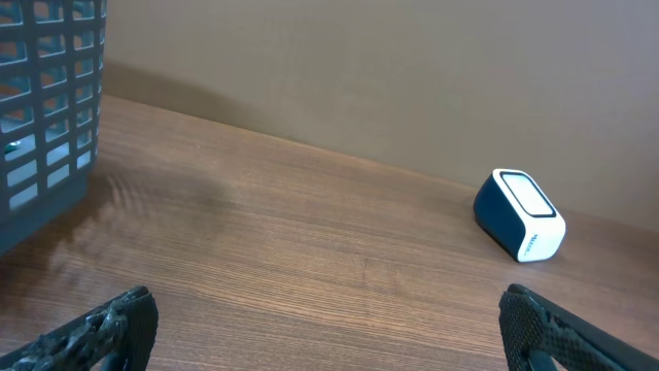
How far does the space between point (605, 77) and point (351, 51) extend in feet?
1.400

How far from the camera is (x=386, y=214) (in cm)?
48.4

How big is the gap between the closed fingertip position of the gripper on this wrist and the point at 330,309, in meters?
0.230

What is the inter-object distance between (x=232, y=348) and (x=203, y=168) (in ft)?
0.913

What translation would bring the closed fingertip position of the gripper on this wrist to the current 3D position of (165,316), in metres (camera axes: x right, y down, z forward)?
(-0.129, 0.069, 0.166)

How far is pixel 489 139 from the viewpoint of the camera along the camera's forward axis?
615 mm

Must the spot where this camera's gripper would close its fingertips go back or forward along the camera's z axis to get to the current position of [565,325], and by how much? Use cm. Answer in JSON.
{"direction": "back", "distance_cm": 2.3}

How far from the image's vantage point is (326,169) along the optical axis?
0.560 m

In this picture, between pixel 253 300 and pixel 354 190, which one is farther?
pixel 354 190

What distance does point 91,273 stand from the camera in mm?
278

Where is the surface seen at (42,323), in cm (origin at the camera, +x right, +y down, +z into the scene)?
(-20.5, 9.7, 23.5)

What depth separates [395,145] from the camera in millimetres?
629

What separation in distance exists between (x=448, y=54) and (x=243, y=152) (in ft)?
1.211

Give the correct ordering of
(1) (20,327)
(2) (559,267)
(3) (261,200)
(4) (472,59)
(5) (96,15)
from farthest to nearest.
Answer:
(4) (472,59) > (2) (559,267) > (3) (261,200) > (5) (96,15) > (1) (20,327)

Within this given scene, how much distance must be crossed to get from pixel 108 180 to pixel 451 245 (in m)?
0.440

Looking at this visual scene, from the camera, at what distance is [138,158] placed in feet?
1.455

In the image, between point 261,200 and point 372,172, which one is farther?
point 372,172

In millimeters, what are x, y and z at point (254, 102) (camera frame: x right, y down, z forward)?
(-136, -150, 599)

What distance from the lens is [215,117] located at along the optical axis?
617 mm

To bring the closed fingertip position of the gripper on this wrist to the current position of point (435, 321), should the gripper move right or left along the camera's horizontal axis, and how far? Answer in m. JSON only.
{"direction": "right", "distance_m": 0.105}

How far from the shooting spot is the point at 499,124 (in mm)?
600

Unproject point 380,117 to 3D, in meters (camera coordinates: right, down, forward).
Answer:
(0.090, -0.124, 0.603)

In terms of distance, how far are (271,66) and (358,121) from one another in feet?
0.587

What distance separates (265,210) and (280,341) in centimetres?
18.0

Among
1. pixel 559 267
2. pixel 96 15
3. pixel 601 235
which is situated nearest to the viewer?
pixel 96 15

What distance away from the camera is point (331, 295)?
0.326 metres
